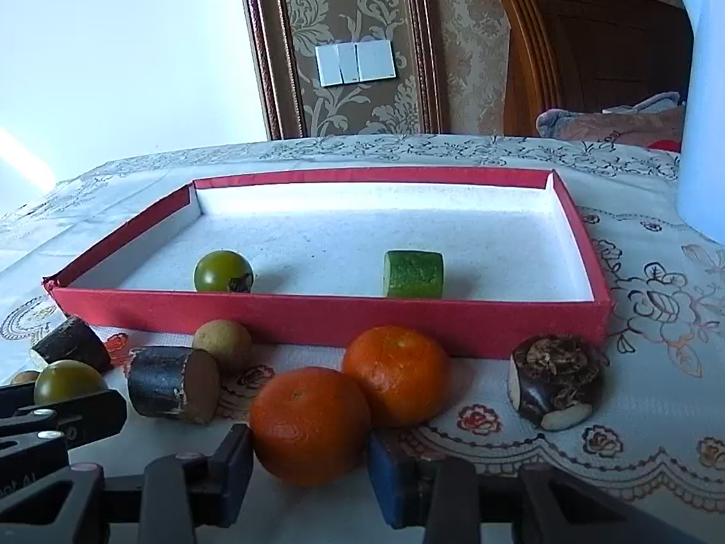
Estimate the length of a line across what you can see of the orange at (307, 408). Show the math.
Real size ~ 3.6 cm
Opposite edges: (299, 368), (322, 483)
Size in the image = sqrt((322 - 299)**2 + (483 - 368)**2) = 117 px
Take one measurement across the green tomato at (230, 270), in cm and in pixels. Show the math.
Real size ~ 3.4 cm
Opposite edges: (195, 270), (252, 271)
Size in the image = sqrt((252 - 195)**2 + (271 - 270)**2) = 57 px
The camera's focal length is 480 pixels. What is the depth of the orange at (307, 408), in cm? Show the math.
Depth = focal length * real size / size in the image = 480 * 3.6 / 117 = 14.8 cm
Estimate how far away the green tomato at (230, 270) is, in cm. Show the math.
Depth = focal length * real size / size in the image = 480 * 3.4 / 57 = 28.6 cm
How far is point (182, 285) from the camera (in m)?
0.323
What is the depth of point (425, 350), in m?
0.182
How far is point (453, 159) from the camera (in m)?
0.491
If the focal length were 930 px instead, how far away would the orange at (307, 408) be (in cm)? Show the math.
Depth = focal length * real size / size in the image = 930 * 3.6 / 117 = 28.6 cm
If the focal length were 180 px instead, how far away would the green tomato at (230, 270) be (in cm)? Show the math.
Depth = focal length * real size / size in the image = 180 * 3.4 / 57 = 10.7 cm
